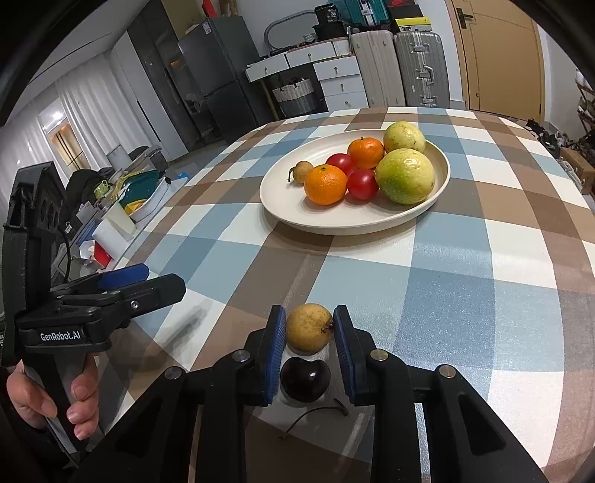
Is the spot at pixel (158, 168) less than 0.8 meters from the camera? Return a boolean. False
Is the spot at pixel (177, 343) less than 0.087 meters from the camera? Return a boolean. False
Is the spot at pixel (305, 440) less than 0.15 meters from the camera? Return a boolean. True
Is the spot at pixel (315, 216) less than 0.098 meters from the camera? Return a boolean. False
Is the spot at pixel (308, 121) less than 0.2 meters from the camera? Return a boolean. False
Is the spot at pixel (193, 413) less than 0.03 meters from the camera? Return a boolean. False
